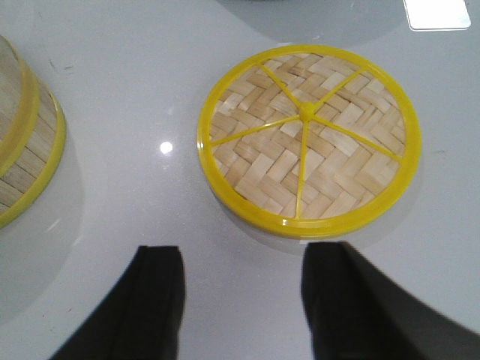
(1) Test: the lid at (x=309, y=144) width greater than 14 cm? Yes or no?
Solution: Yes.
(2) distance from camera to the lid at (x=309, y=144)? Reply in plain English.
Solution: The lid at (x=309, y=144) lies at roughly 34.2 cm from the camera.
